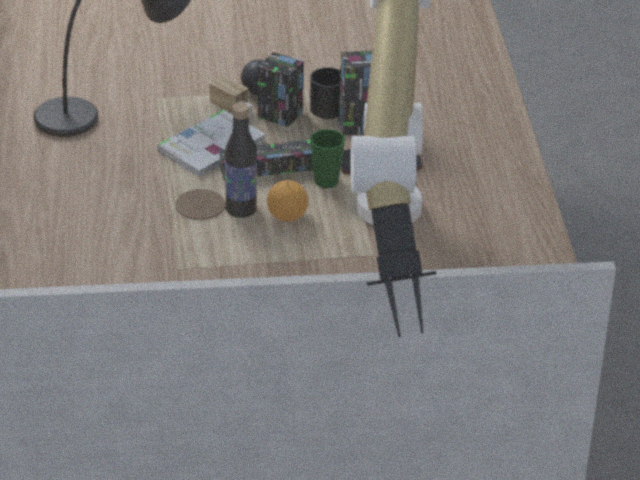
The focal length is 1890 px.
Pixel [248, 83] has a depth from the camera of 386 centimetres.
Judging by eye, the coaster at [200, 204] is 359 centimetres from the camera.
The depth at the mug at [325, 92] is 380 centimetres.
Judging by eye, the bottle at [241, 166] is 349 centimetres from the camera.
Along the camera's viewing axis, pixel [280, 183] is 354 centimetres out.
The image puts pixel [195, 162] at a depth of 368 centimetres.
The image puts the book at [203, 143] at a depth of 373 centimetres.
